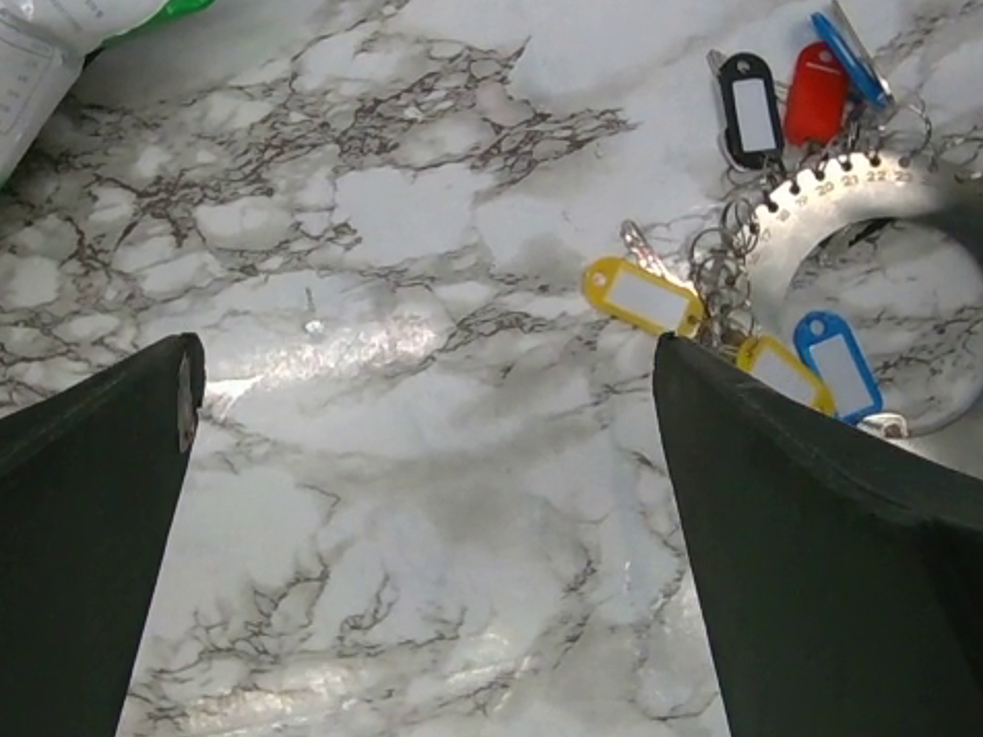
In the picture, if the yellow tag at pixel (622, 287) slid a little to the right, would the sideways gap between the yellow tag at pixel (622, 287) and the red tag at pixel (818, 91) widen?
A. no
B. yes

A

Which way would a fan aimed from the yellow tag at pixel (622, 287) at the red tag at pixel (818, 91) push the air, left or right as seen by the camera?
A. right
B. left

A

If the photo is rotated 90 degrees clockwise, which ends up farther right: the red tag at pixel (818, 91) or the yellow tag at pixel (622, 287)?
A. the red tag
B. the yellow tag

A

